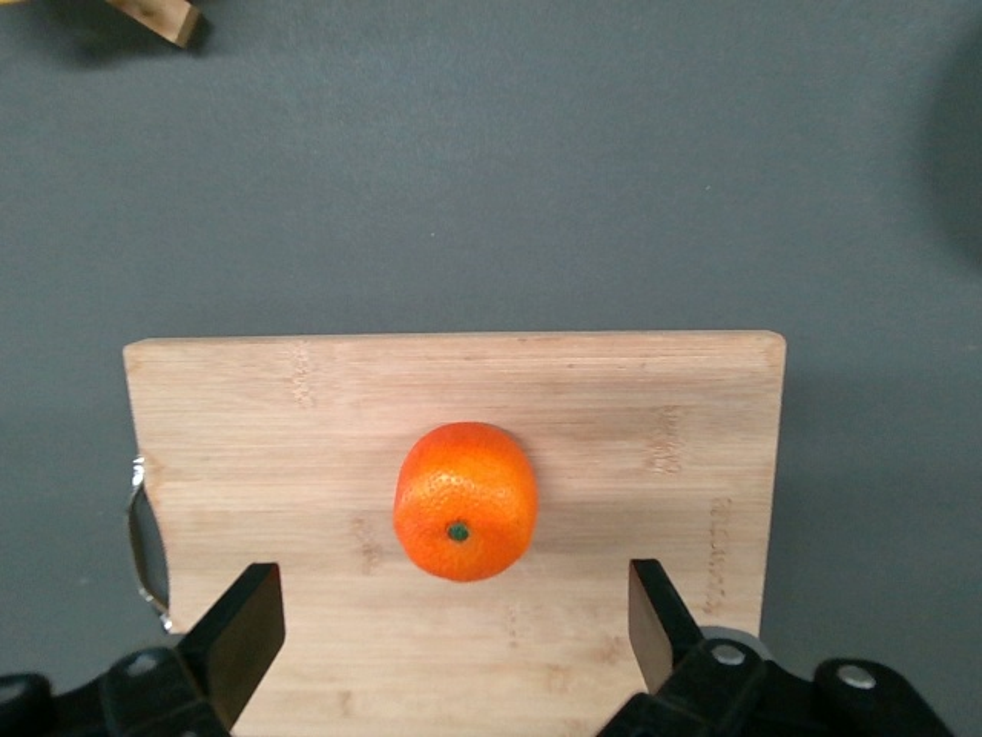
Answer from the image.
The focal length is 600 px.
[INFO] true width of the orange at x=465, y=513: 62 millimetres
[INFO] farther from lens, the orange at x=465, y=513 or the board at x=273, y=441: the board
